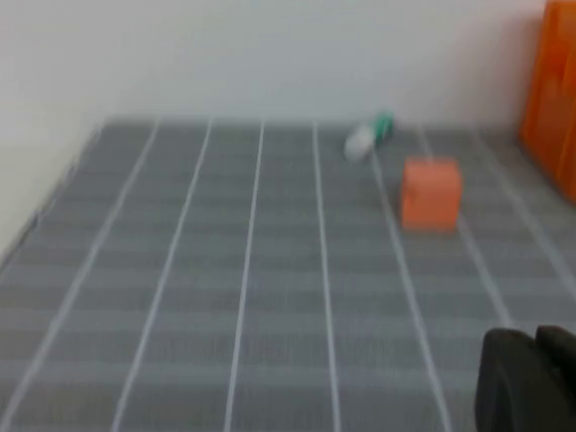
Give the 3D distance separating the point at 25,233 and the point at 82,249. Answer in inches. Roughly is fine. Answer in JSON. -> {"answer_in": 2}
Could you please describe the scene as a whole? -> A dark grey surface with pale grid lines stretches towards a plain, pale background, and the whole view is somewhat blurred. A reddish-orange block sits towards the right, with a small white and green object near the far edge. Part of a larger orange object is visible at the upper right, and a black shape enters the frame at the lower right.
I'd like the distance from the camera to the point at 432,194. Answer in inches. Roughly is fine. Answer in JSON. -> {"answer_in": 17}
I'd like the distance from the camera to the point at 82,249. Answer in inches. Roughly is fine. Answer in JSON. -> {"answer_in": 17}
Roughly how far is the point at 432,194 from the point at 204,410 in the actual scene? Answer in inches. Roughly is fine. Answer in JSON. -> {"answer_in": 9}
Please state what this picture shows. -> The picture shows a blurry view of a dark grey surface marked with a grid of pale lines, on which a reddish-orange block and a small white and green object rest.
